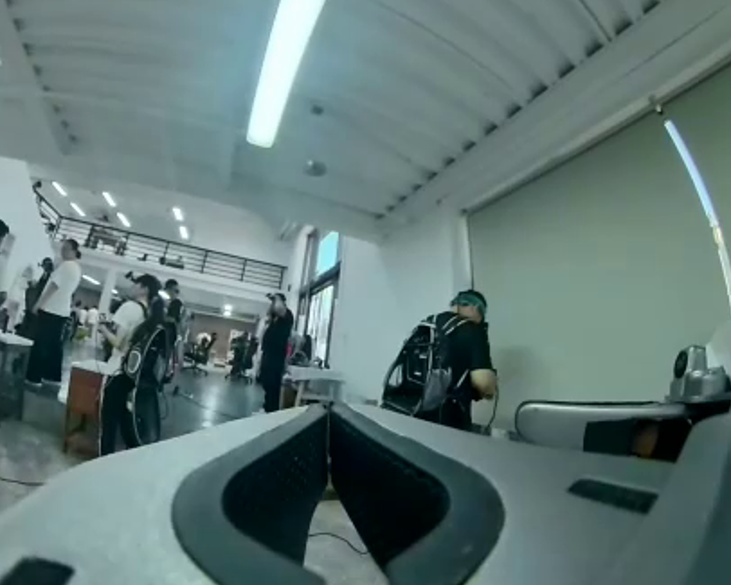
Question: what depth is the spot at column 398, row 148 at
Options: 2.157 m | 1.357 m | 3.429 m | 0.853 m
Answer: 2.157 m

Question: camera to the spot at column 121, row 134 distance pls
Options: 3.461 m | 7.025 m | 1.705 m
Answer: 1.705 m

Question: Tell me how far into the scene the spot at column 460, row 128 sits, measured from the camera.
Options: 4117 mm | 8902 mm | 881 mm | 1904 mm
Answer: 1904 mm

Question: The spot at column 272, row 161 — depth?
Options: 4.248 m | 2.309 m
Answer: 2.309 m

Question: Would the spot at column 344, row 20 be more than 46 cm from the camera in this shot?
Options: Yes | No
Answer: Yes

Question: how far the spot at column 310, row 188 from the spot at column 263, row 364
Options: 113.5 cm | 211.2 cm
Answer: 211.2 cm

